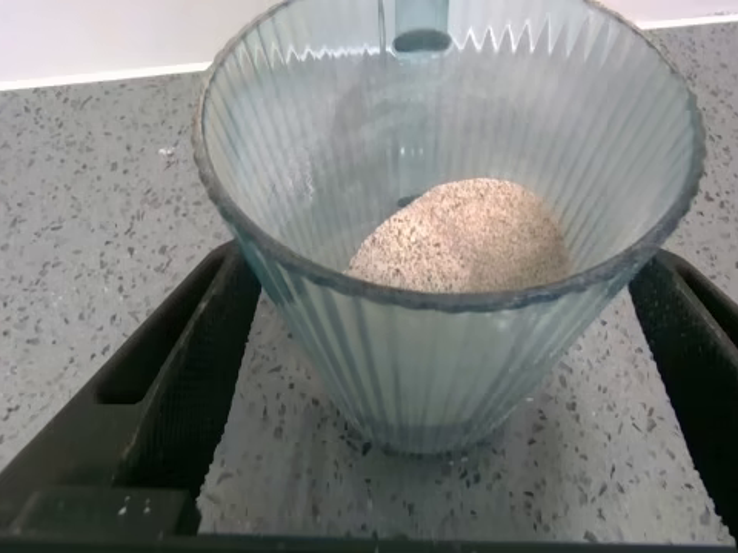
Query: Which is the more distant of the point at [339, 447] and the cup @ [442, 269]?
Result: The cup @ [442, 269]
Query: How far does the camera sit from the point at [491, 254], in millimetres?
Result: 182 mm
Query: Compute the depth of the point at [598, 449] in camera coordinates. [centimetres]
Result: 15.1 cm
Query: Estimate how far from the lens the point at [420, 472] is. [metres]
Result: 0.151 m
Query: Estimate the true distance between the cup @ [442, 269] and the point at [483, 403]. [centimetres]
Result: 8.3 cm
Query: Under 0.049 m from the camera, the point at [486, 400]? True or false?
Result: False
